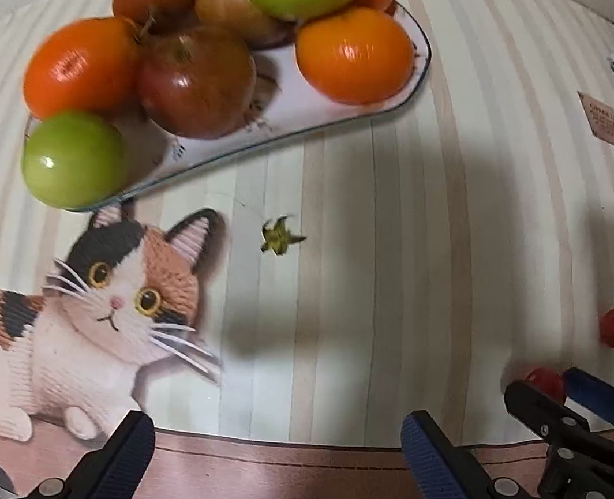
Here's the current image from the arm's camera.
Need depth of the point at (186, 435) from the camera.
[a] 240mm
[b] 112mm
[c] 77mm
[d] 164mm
[d]
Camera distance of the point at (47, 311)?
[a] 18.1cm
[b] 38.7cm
[a]
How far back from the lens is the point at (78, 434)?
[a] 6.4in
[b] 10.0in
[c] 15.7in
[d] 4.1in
[a]
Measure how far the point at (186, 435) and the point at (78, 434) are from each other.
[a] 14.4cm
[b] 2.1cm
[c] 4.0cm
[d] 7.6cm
[d]
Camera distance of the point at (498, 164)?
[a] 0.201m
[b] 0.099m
[a]
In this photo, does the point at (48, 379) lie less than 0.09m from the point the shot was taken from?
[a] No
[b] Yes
[a]
